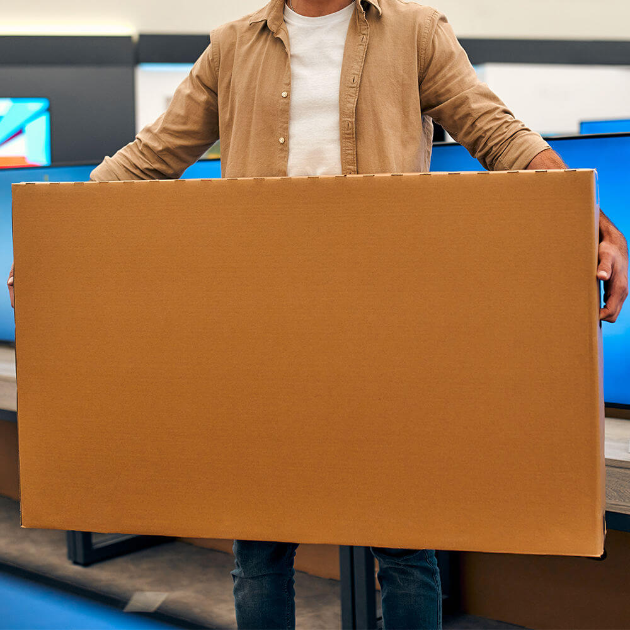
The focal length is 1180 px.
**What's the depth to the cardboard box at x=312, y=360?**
approx. 87.1 in

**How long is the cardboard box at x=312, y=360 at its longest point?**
approx. 42.9 in

